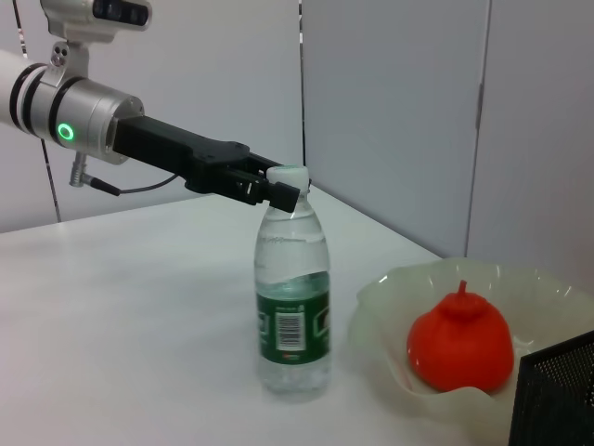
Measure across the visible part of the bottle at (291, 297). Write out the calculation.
Physical size: about 18.7 cm
Endpoints: (291, 166), (291, 393)
Apparent size = 393 - 166 = 227 px
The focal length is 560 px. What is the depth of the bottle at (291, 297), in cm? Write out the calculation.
Depth = focal length * physical size / apparent size = 560 * 18.7 / 227 = 46.1 cm
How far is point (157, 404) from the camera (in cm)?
45.8
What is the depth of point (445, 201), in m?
0.672
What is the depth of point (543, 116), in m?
0.523
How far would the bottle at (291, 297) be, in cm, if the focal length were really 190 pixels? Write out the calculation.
Depth = focal length * physical size / apparent size = 190 * 18.7 / 227 = 15.7 cm
